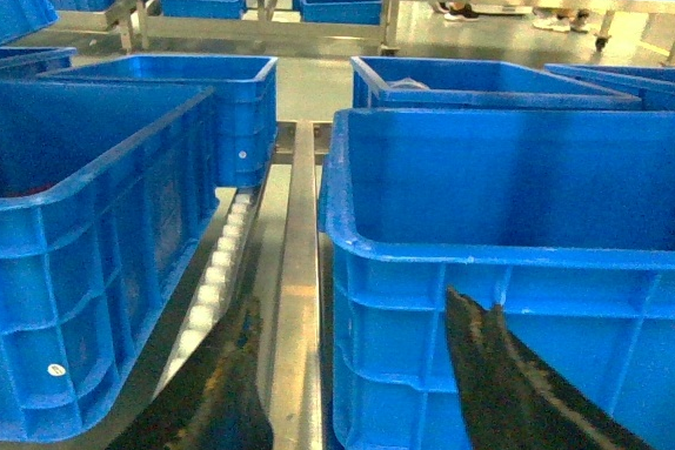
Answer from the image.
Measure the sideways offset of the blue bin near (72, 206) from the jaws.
143 millimetres left, approximately.

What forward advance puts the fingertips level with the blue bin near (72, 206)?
Around 155 millimetres to go.

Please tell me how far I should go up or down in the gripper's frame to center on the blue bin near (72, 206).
Move 64 millimetres down.

